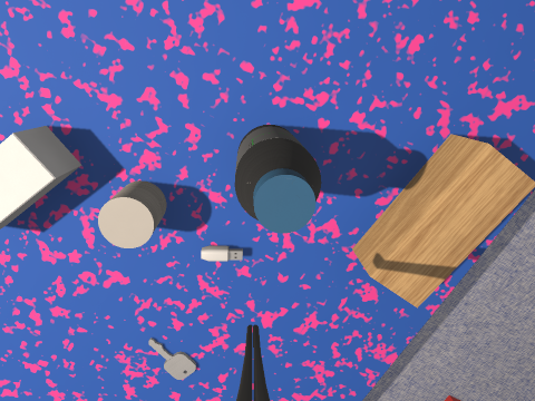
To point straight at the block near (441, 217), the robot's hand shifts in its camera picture up.
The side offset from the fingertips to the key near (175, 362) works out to 7.3 cm to the left.
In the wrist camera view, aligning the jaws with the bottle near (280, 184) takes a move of 1.3 cm to the right and 6.8 cm up.
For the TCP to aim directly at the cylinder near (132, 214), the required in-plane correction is 8.5 cm to the left and 2.6 cm up.
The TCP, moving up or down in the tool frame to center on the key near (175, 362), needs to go 14.0 cm down.
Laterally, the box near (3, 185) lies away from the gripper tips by 17.1 cm to the left.
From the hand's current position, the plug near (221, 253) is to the left.
